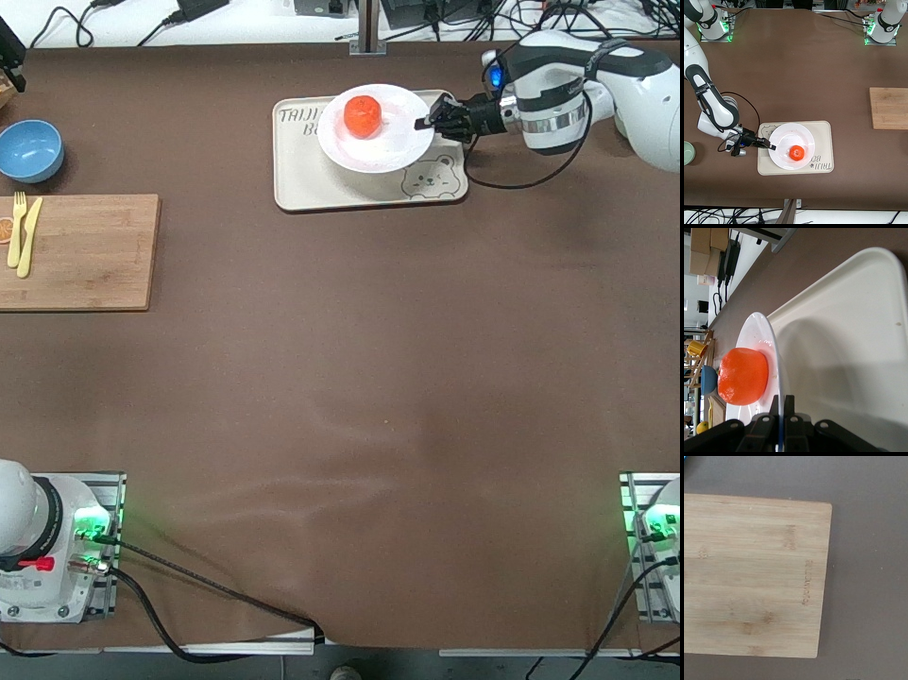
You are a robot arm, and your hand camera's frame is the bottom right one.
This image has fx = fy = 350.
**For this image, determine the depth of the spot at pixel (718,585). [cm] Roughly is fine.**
I'd estimate 50cm.

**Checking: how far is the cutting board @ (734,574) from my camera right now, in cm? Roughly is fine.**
The depth is 50cm.

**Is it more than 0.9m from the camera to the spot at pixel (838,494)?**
no

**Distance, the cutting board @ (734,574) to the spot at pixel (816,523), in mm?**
Somewhere around 139mm.

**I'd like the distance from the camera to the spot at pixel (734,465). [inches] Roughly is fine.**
It's roughly 19in from the lens.

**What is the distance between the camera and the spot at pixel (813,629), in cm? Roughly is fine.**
Looks like 54cm.

